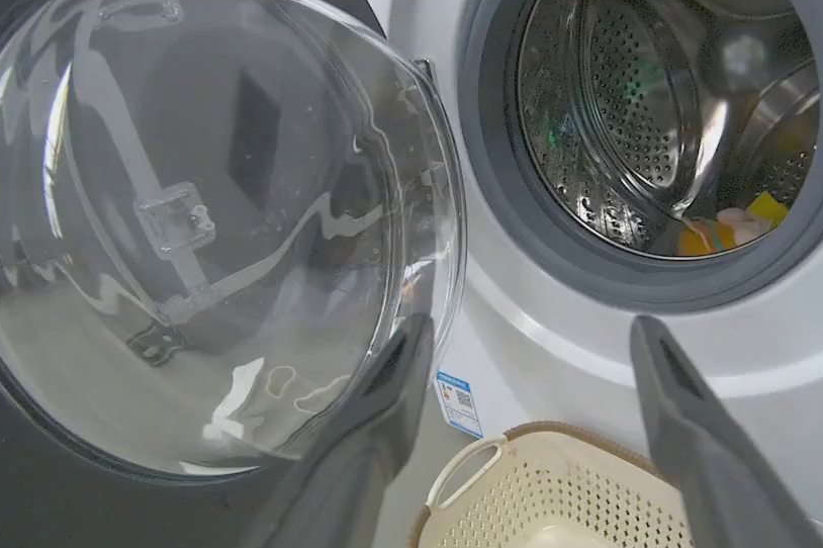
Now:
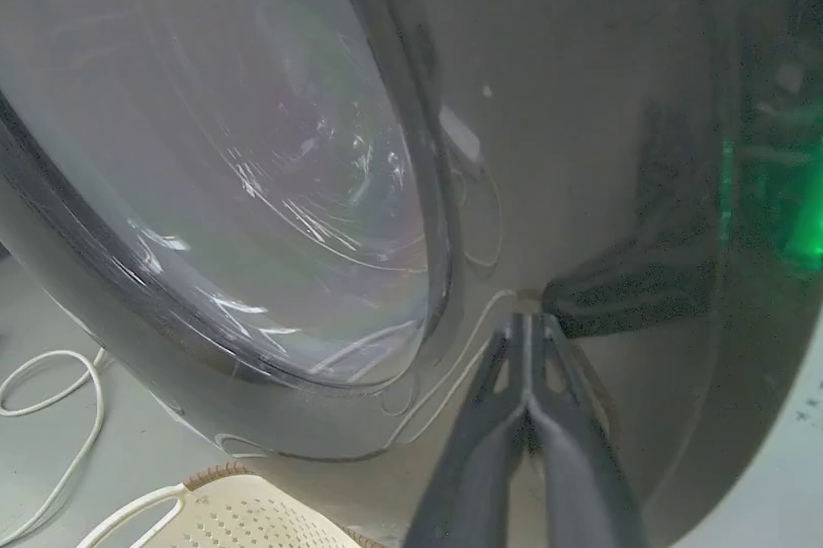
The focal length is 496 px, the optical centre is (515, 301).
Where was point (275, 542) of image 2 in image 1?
[549, 508]
